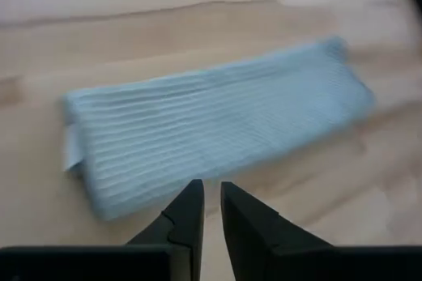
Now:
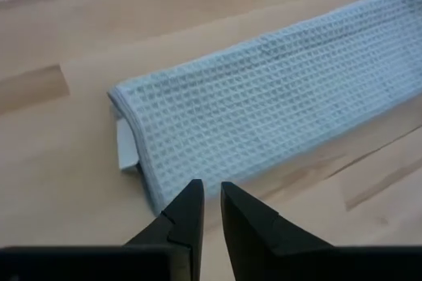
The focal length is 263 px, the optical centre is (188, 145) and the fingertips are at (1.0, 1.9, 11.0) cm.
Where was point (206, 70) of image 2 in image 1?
[153, 88]
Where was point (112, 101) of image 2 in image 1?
[62, 107]
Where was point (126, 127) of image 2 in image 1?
[74, 132]
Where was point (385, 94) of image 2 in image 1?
[316, 120]
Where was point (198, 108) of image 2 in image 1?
[143, 120]
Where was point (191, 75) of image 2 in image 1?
[139, 92]
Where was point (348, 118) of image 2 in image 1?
[284, 138]
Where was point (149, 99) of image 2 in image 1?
[97, 107]
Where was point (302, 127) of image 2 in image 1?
[242, 144]
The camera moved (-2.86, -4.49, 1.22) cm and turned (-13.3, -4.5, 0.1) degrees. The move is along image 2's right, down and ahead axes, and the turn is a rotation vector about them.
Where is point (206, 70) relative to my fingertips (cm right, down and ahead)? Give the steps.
Same point in image 1: (153, 88)
Lens distortion: small
With the camera's turn undone = (153, 88) rotated by (13.3, 4.5, -0.1) degrees = (172, 20)
Parallax in y = 20 - 70 = -50 px
Pixels from centre = 20 - 145 = -125 px
Depth = (focal length * move down - pixels from centre * move ahead) / parallax = (263 * (-4.49) - (-125) * 1.22) / (-50) = (-1180.87 - (-152.5)) / (-50) = -1028.37 / (-50) = 20.6 cm
Right of the camera = (x - centre x) * depth / focal length = (206 - 188) * 20.6 / 263 = 1.4 cm
Down from the camera = (y - centre y) * depth / focal length = (70 - 145) * 20.6 / 263 = -5.9 cm
From the fingertips = (right, down, depth) - fingertips = (1.4, -5.9, 20.6) - (1.0, 1.9, 11.0) = (0.4, -7.8, 9.6) cm
Would closing now pinch that exact spot? no
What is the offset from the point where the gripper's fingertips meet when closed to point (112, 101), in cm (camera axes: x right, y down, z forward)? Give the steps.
Same point in image 1: (62, 107)
Lens distortion: small
With the camera's turn undone = (62, 107) rotated by (13.3, 4.5, -0.1) degrees = (80, 44)
Parallax in y = 44 - 101 = -57 px
Pixels from centre = 44 - 145 = -101 px
Depth = (focal length * move down - pixels from centre * move ahead) / parallax = (263 * (-4.49) - (-101) * 1.22) / (-57) = (-1180.87 - (-123.22)) / (-57) = -1057.65 / (-57) = 18.6 cm
Right of the camera = (x - centre x) * depth / focal length = (112 - 188) * 18.6 / 263 = -5.4 cm
Down from the camera = (y - centre y) * depth / focal length = (101 - 145) * 18.6 / 263 = -3.1 cm
From the fingertips = (right, down, depth) - fingertips = (-5.4, -3.1, 18.6) - (1.0, 1.9, 11.0) = (-6.4, -5.0, 7.6) cm
Would closing now pinch that exact spot? no
